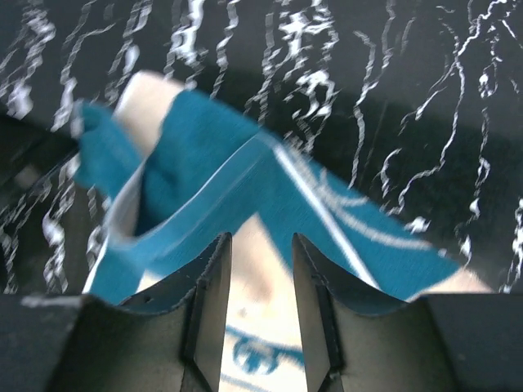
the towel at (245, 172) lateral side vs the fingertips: left
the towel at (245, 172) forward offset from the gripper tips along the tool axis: 10.0 centimeters
